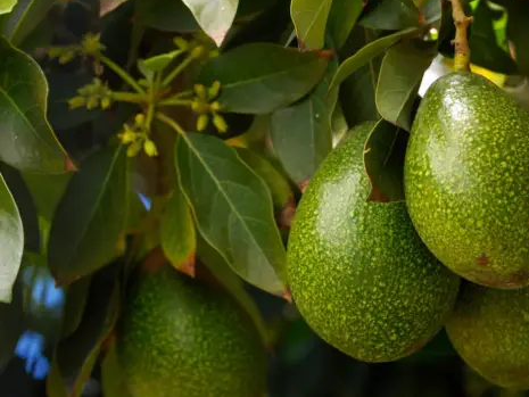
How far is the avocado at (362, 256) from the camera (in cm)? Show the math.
Endpoints: (329, 152), (412, 353)
Real size ≈ 9.5 cm
Apparent size = √((412 - 329)² + (353 - 152)²) = 217 px
Focal length ≈ 2150 px
Distance = focal length × real size / apparent size = 2150 × 9.5 / 217 = 94.1 cm
